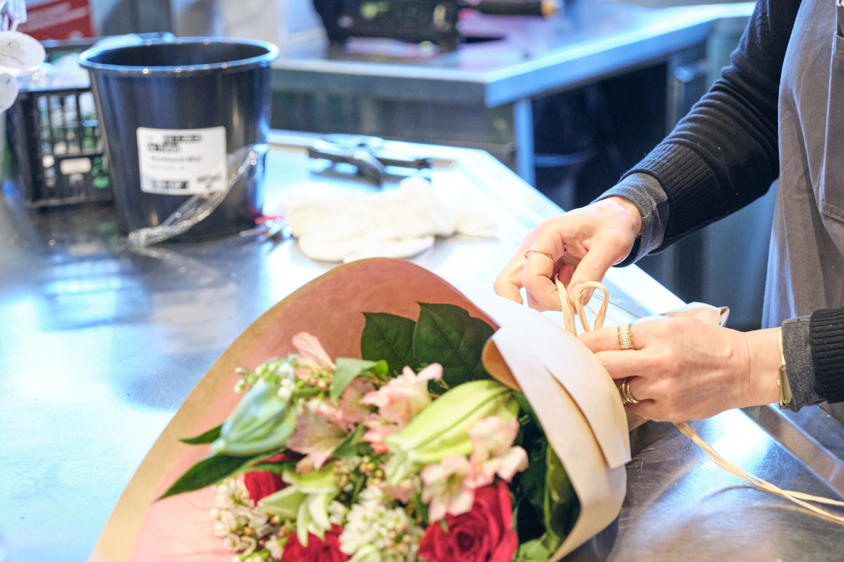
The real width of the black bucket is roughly 0.20 m.
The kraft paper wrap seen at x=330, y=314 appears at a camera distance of 1.01 m.
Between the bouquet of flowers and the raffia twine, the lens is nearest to the bouquet of flowers.
